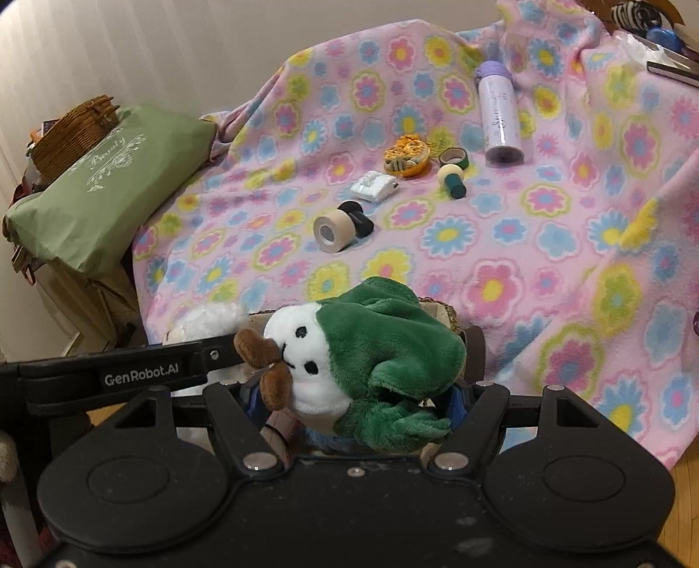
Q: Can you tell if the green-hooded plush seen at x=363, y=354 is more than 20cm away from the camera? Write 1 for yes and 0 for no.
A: 0
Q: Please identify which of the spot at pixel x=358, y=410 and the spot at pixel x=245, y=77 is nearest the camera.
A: The spot at pixel x=358, y=410
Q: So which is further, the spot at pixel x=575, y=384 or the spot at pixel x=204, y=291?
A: The spot at pixel x=204, y=291
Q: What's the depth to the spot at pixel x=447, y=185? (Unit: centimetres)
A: Around 41.3cm
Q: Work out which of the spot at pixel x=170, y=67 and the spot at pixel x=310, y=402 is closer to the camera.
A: The spot at pixel x=310, y=402
